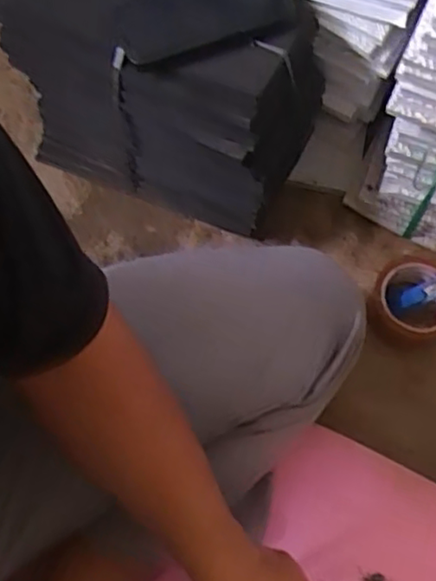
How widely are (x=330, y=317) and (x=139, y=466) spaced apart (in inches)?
8.49

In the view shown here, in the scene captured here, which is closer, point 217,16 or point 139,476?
point 139,476

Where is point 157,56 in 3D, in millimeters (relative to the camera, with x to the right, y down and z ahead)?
(-55, -213, 604)

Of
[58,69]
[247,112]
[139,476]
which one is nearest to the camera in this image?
[139,476]

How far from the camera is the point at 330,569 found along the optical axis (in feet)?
2.14

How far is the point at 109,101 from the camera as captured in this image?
2.165 feet

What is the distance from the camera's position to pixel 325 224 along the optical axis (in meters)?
0.79

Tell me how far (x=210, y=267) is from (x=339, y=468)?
0.802ft

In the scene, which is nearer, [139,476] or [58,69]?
[139,476]

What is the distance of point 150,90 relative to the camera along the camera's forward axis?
0.60 meters

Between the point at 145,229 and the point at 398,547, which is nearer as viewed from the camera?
the point at 398,547

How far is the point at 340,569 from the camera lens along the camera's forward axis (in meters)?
0.65

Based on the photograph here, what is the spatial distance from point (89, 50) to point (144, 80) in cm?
6.1

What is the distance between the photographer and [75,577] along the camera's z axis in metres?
0.60

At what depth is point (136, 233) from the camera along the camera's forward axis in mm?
779

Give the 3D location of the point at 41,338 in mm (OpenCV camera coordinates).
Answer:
(-110, 30, 426)

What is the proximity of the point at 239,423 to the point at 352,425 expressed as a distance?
0.673 feet

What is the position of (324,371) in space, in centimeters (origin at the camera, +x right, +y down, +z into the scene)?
(9.2, 7.0, 57.6)

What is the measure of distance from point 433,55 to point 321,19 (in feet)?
0.53

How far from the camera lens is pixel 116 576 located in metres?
0.62

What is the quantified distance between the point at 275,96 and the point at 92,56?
17.4 centimetres

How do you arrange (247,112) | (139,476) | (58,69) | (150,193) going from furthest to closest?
(150,193)
(58,69)
(247,112)
(139,476)

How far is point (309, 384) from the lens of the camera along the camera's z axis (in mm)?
573
